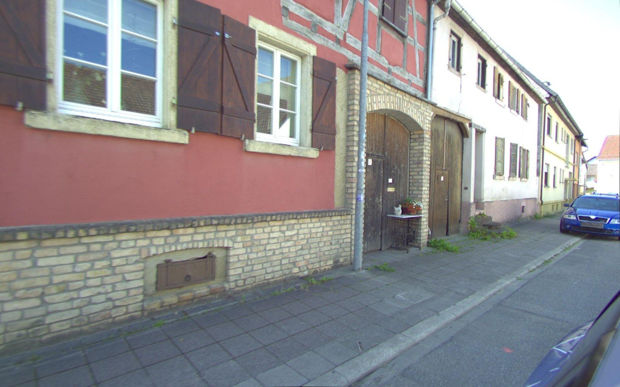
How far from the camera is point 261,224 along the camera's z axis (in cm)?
420

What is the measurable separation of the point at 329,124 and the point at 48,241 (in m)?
3.79

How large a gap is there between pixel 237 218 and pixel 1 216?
2075mm

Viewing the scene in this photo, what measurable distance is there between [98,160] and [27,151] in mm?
502

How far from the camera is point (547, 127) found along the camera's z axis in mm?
18525

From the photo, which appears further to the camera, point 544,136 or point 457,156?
point 544,136

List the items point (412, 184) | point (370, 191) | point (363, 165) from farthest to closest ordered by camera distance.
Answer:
1. point (412, 184)
2. point (370, 191)
3. point (363, 165)

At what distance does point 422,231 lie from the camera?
24.5 ft

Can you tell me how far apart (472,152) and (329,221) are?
7182 millimetres

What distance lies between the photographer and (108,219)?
10.0 ft

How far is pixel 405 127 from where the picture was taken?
7537 millimetres

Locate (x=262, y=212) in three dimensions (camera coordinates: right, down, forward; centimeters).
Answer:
(-58, 29, 426)

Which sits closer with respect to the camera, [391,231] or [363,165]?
[363,165]

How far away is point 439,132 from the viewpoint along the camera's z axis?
8841 millimetres

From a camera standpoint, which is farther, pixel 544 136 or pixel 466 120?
pixel 544 136

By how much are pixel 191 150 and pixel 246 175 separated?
2.59 ft

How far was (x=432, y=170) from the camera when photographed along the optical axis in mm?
8646

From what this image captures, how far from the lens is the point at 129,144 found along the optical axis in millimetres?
3176

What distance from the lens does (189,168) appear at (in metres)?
3.61

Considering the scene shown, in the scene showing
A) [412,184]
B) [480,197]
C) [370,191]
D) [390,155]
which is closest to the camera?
[370,191]

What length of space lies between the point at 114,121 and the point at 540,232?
12893mm

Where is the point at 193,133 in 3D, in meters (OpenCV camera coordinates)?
(-1.27, -0.61, 3.63)

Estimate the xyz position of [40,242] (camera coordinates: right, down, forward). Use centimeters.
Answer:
(-218, 41, 264)
